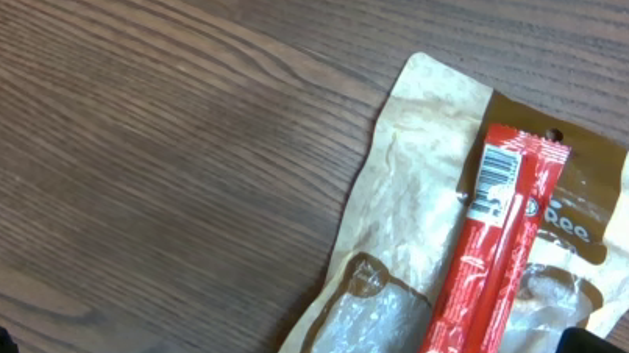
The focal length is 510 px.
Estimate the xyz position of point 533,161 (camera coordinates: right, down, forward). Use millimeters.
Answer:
(91, -6, 219)

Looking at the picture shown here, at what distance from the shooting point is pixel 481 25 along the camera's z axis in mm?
257

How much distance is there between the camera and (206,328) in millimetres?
251

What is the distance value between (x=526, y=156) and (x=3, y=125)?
0.254 meters

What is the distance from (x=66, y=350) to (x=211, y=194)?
0.111 metres

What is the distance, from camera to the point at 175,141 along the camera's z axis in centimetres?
25.3

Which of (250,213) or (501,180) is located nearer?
(501,180)

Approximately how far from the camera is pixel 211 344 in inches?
9.89

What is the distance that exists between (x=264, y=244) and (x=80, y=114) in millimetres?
116

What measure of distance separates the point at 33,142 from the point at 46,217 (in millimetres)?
39

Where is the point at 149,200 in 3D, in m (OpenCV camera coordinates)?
(-0.084, 0.012, 0.253)

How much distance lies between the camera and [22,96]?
0.253 meters

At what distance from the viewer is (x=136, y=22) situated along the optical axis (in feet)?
0.834

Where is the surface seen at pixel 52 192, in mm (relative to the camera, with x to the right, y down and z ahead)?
(-136, 8, 252)

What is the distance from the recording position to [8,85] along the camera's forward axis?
9.95 inches

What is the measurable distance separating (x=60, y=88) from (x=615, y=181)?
0.902ft

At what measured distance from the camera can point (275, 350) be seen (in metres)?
0.252

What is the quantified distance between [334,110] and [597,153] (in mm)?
125

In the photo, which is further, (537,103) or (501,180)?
(537,103)

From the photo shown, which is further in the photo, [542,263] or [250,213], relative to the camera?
[250,213]

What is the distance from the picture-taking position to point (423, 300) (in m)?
0.230
